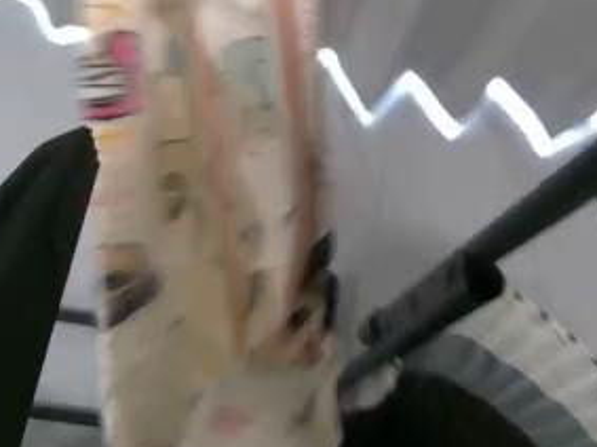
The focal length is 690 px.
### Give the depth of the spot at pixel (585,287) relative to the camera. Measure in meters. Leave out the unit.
1.258

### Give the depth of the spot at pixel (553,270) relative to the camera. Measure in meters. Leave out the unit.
1.259

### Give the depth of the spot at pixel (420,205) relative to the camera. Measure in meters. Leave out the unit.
1.231

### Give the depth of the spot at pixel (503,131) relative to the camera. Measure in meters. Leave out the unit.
1.294

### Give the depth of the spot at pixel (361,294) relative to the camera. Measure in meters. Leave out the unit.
1.165

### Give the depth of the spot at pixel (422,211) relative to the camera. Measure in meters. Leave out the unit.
1.229

